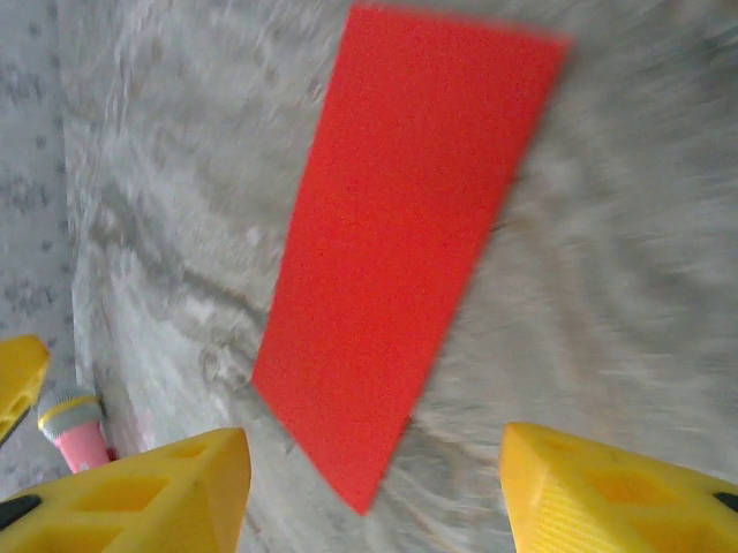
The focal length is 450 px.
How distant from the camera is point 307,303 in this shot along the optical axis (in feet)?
0.708

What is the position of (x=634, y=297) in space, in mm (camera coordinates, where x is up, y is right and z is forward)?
(-6, 71, 121)

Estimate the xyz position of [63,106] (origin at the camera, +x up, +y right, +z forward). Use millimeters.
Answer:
(175, -313, 456)

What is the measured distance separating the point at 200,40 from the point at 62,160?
13.39 inches

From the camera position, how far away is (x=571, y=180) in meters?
0.129

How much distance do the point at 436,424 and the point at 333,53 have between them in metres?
0.157

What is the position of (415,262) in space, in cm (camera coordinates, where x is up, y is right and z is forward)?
(0.6, 1.7, 17.0)

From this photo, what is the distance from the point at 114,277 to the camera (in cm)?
39.7

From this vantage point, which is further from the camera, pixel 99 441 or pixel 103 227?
pixel 99 441

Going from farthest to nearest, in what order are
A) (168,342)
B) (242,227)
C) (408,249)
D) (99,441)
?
(99,441), (168,342), (242,227), (408,249)

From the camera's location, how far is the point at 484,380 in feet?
0.506

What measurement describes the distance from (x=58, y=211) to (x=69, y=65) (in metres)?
0.163

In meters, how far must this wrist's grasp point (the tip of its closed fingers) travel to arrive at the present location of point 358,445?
0.114

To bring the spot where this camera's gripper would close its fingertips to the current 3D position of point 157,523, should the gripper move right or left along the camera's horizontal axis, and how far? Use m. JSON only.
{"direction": "left", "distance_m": 0.029}

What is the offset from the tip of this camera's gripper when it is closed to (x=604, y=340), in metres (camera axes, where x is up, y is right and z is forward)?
(0.017, 0.065, 0.034)

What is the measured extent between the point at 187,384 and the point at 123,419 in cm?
15.5

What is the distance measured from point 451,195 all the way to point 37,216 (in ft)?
1.720

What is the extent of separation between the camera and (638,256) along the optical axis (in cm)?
12.0

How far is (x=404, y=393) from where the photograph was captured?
0.587ft

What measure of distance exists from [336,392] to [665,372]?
13.2 cm

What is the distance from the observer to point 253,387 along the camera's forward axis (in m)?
0.256

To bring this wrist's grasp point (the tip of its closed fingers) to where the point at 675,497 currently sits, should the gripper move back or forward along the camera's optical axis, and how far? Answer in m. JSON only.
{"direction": "back", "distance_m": 0.031}

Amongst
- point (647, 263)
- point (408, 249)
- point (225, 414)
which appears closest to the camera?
point (647, 263)

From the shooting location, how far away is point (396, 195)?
173 millimetres

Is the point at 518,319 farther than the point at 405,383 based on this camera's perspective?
No

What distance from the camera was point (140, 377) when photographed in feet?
1.234

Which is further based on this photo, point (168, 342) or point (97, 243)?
point (97, 243)
